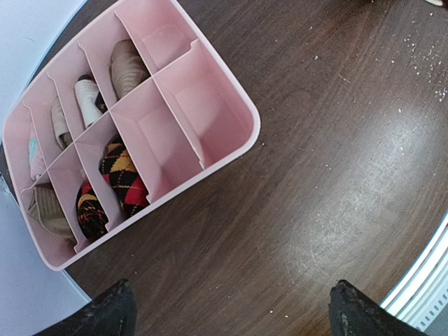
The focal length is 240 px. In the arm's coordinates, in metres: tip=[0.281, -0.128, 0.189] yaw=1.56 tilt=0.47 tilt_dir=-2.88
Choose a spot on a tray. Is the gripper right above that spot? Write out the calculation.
Tray: pixel (253, 133)
Spot straight below the gripper: (253, 224)
Error right in the picture ~ 0.004 m
Error up in the picture ~ 0.089 m
Picture right, in the arm's axes = (cos(yaw), sin(yaw)) = (cos(1.56), sin(1.56)) = (0.011, 1.000)
Picture up, in the arm's axes = (-sin(yaw), cos(yaw)) = (-1.000, 0.011)
Move = error right * picture right + error up * picture up = 0.004 * (0.011, 1.000) + 0.089 * (-1.000, 0.011) = (-0.089, 0.005) m
Goal = tip + move = (0.281, -0.128) + (-0.089, 0.005) = (0.192, -0.123) m
Distance to move = sqrt((-0.089)**2 + 0.005**2) = 0.089 m
Lined up (within 0.02 m)? 0.089 >= 0.02, so no
